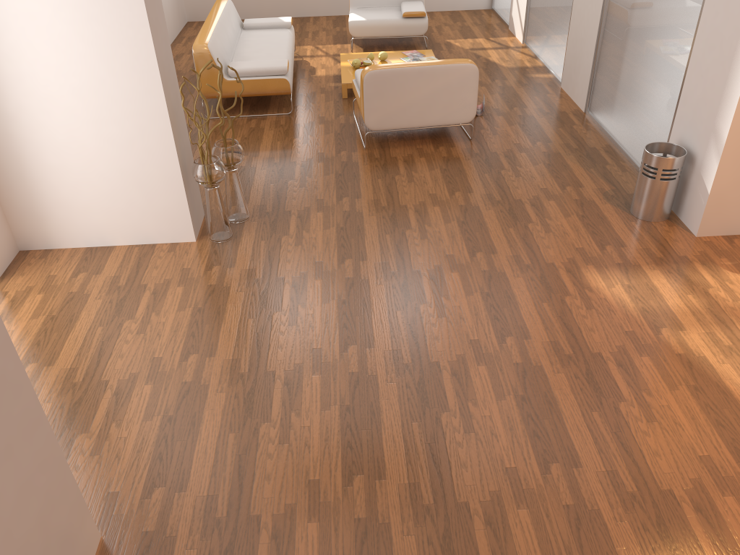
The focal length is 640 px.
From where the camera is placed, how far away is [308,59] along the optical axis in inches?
288

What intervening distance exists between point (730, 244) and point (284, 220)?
282cm

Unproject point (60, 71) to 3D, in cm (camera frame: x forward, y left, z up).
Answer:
(347, 168, 111)

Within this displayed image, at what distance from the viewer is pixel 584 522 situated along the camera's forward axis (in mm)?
2397

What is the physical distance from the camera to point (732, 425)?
2.76 meters

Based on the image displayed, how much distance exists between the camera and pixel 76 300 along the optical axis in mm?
3638

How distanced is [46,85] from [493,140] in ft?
10.9

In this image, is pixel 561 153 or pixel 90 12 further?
pixel 561 153

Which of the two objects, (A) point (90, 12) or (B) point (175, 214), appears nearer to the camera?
(A) point (90, 12)

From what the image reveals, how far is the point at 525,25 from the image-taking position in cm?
748

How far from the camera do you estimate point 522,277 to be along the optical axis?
3.70 metres

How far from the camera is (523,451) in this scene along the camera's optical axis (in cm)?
268

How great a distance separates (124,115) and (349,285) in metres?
1.59

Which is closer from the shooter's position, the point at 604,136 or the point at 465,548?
the point at 465,548

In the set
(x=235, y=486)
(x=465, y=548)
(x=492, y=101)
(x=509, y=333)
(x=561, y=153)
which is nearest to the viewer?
(x=465, y=548)

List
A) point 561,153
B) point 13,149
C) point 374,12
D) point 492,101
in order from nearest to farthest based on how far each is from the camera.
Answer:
point 13,149 < point 561,153 < point 492,101 < point 374,12

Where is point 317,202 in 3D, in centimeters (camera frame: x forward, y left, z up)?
(451, 37, 53)

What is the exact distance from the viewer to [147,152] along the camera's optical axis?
12.3ft

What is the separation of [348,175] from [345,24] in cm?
454

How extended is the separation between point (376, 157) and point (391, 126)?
10.6 inches

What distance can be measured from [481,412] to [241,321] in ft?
4.50

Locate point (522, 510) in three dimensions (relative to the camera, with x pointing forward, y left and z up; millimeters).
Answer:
(2445, -580, -889)

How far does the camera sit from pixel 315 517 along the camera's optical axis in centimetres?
244
